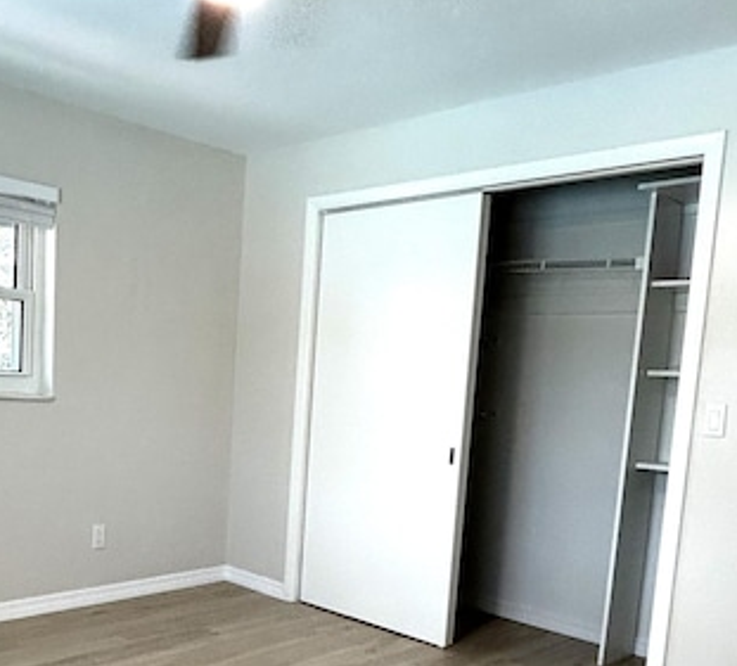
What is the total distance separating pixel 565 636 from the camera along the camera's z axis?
3938 millimetres

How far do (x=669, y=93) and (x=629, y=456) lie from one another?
4.76 feet

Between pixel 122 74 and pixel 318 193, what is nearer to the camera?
pixel 122 74

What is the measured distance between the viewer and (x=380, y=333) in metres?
3.85

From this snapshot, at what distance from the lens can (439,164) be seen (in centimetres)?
370

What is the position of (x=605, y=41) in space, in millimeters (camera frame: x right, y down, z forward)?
(788, -993, 2942)

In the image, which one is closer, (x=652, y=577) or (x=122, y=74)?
(x=122, y=74)

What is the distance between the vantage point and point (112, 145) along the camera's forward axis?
3752 millimetres

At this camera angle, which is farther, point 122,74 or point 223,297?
point 223,297

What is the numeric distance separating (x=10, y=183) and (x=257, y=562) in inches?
93.6

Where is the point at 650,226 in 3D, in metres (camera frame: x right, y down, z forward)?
(1.13, -0.42, 3.48)

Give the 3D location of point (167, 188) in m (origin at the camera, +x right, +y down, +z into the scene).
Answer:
(-1.06, -0.74, 4.01)

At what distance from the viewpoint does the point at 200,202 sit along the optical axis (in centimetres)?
418

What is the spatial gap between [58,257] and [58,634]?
5.68ft

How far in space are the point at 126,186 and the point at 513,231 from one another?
2022 millimetres

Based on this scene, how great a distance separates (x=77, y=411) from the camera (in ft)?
11.9

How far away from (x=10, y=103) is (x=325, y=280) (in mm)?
1717

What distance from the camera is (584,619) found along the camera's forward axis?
394 centimetres

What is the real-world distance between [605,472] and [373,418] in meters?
1.15

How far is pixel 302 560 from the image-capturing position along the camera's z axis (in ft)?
13.4

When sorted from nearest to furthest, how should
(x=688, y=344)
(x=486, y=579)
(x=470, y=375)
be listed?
(x=688, y=344), (x=470, y=375), (x=486, y=579)

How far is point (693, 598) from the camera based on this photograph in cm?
294

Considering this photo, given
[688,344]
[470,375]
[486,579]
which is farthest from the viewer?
[486,579]
